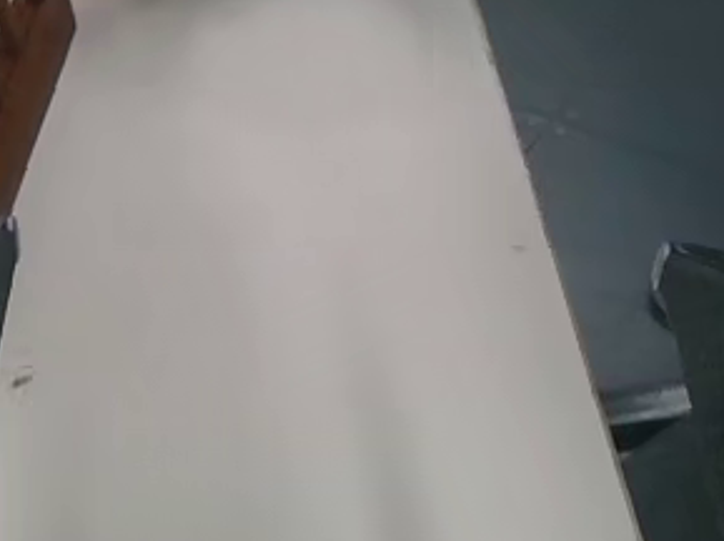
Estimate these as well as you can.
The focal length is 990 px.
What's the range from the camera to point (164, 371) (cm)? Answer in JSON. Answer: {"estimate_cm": 28.5}
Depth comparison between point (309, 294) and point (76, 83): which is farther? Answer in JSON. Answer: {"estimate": "point (76, 83)"}
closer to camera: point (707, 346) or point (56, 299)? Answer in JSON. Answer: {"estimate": "point (707, 346)"}
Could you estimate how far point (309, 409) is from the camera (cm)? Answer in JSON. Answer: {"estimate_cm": 27.5}
